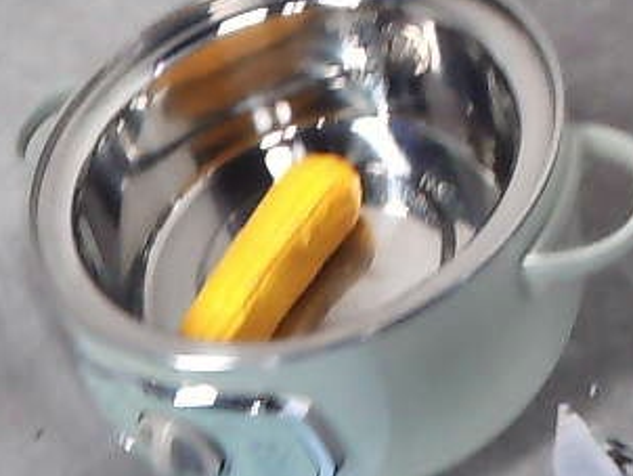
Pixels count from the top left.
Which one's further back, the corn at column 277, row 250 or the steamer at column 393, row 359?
corn

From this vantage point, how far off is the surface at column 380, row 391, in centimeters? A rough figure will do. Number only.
36

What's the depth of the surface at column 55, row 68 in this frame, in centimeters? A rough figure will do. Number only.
72

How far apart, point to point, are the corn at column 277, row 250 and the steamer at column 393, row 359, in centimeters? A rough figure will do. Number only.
11

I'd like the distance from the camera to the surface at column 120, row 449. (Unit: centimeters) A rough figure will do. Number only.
49

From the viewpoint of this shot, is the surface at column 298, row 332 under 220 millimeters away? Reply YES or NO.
NO.

